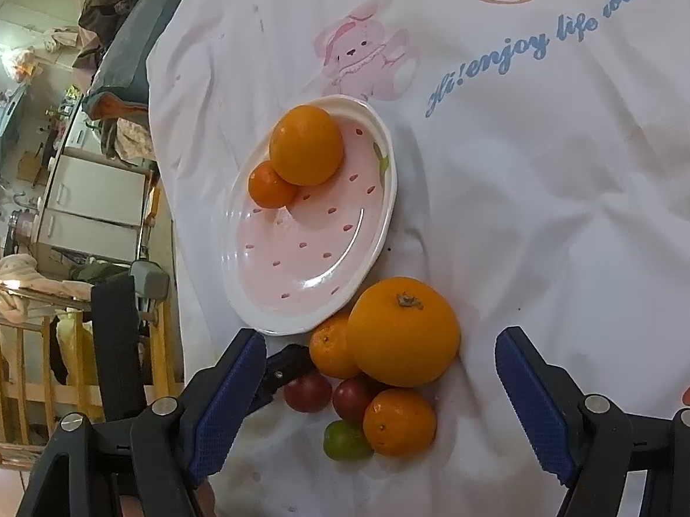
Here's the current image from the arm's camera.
Which way should the camera pan to push the white printed cloth at (606, 64) out of the frame as quickly as possible: left or right?
=> Left.
If you set aside whichever of the pink bunny at (363, 67) and the large orange at (402, 325) is farther from the camera, is the large orange at (402, 325) what remains?
=> Yes.
If someone said the pink bunny at (363, 67) is nearer the camera than the large orange at (402, 325), would they be right or wrong?
=> Wrong.
